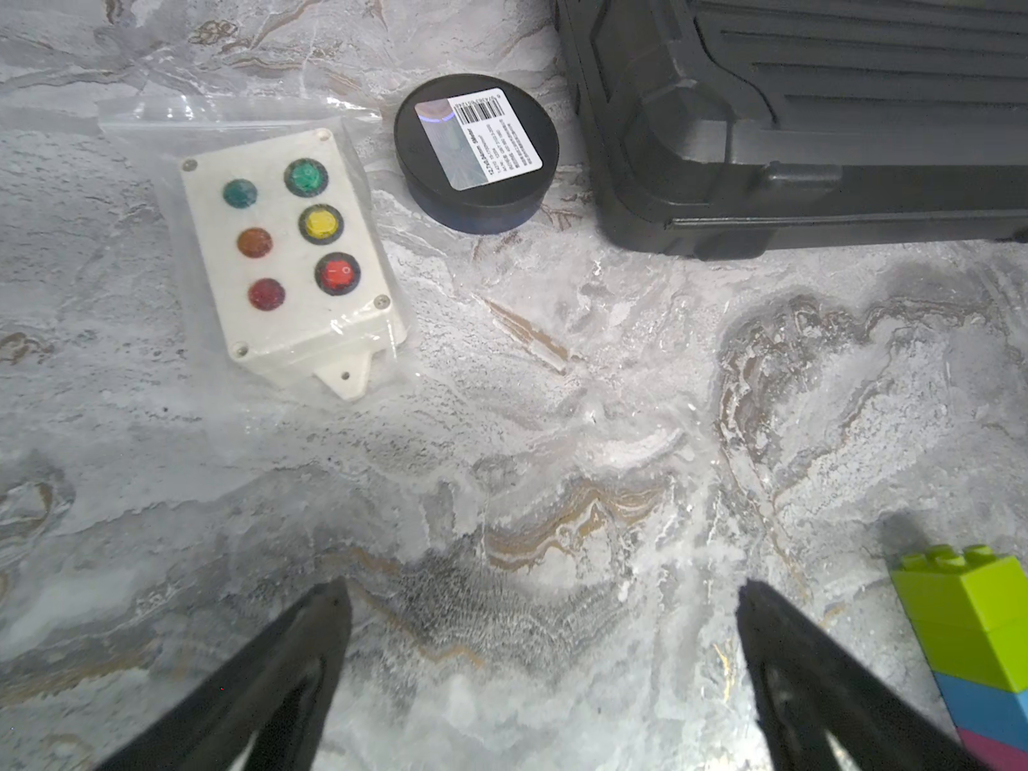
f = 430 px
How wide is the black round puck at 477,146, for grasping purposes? 79 mm.
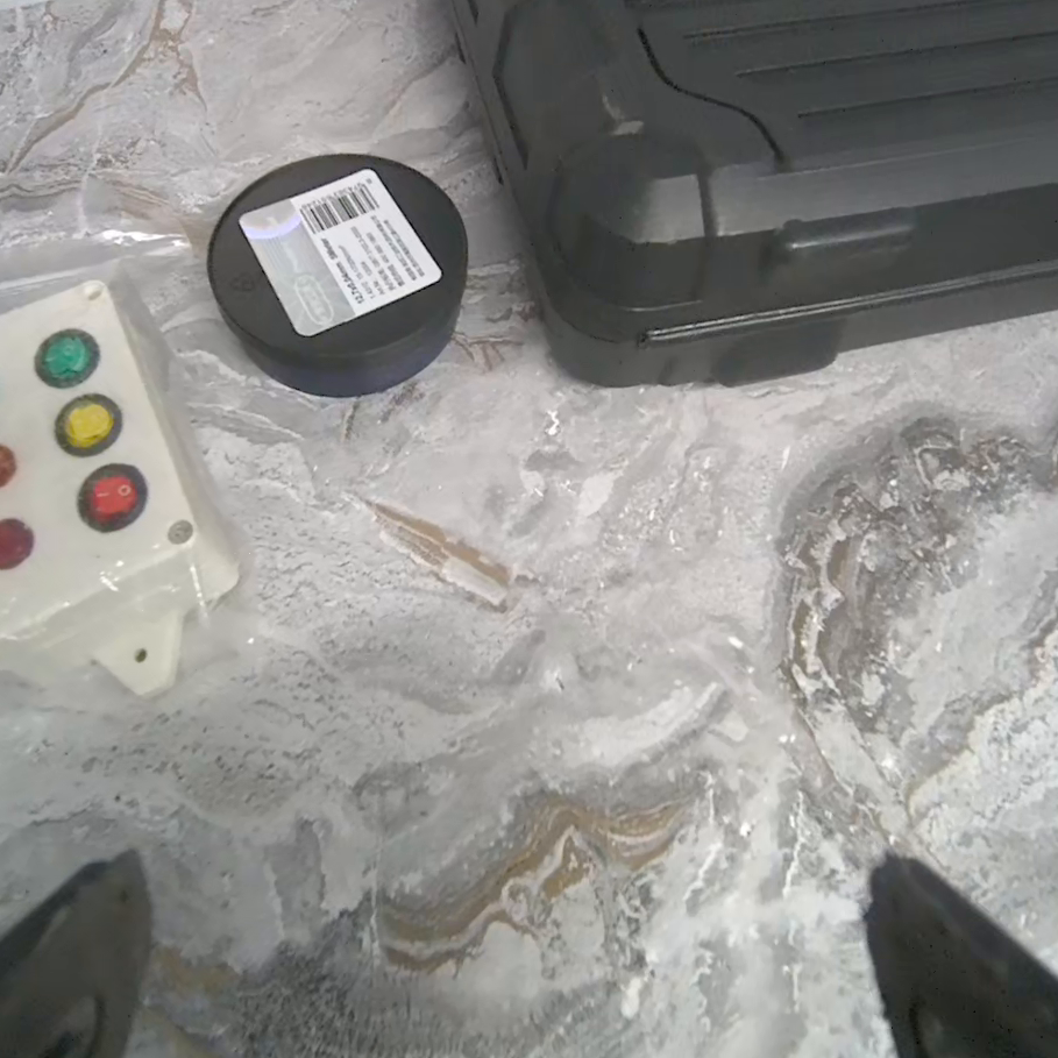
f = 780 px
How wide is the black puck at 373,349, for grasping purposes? 80 mm.
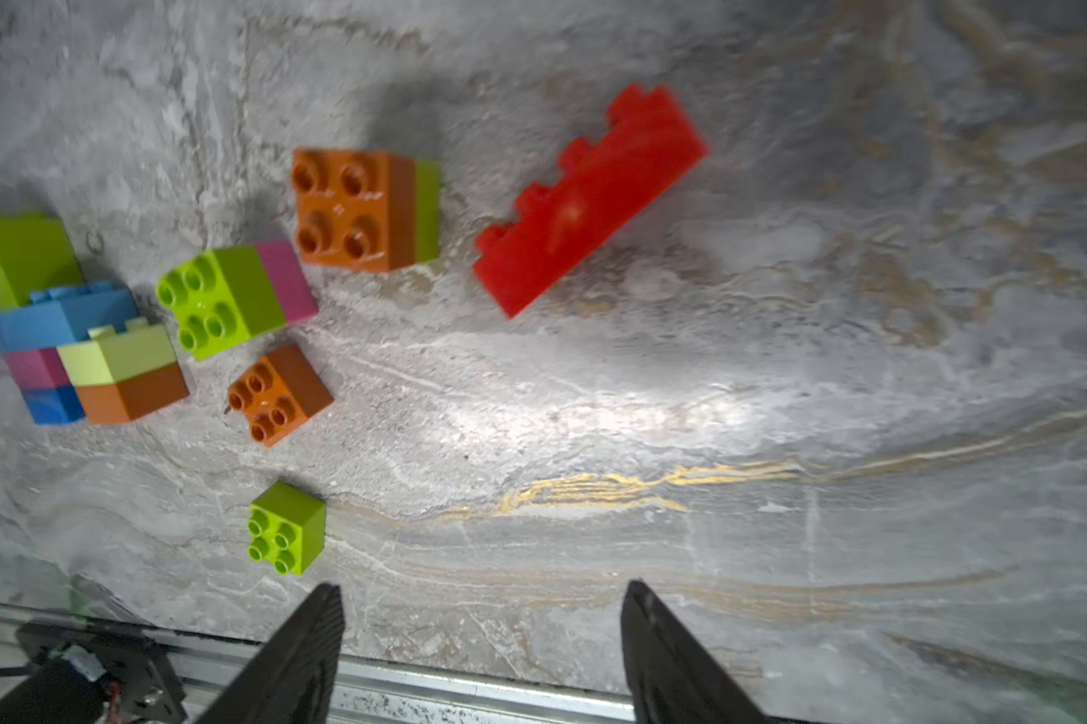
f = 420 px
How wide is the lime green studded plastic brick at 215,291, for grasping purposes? 37 mm.
